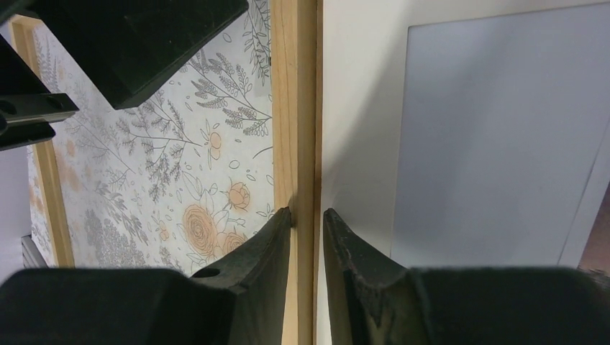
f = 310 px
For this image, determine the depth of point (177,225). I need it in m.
0.243 m
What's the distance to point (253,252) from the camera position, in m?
0.089 m
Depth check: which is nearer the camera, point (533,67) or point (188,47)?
point (533,67)
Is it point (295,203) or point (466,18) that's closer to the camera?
point (466,18)
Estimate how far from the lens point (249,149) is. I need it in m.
0.181 m
